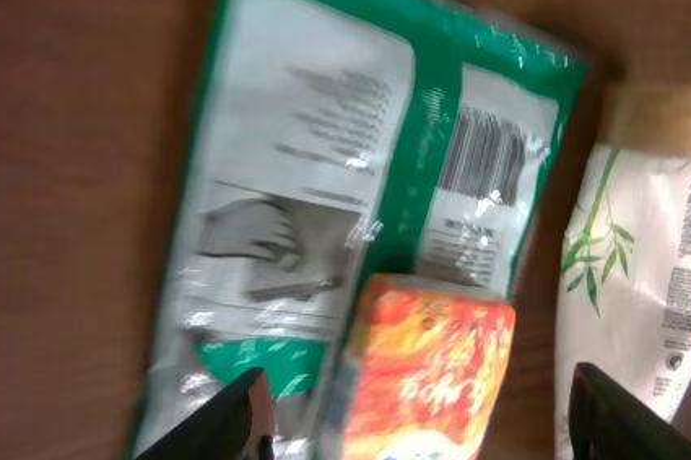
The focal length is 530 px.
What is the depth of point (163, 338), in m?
0.172
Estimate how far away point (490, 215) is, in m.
0.206
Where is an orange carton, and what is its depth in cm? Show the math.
Location: (420, 373)
Edges: (337, 371), (489, 414)
Size in the image = sqrt((489 - 337)^2 + (414 - 371)^2) = 158 px
Physical size: about 5.8 cm
Depth = focal length * physical size / size in the image = 530 * 5.8 / 158 = 19.5 cm
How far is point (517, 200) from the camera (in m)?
0.212
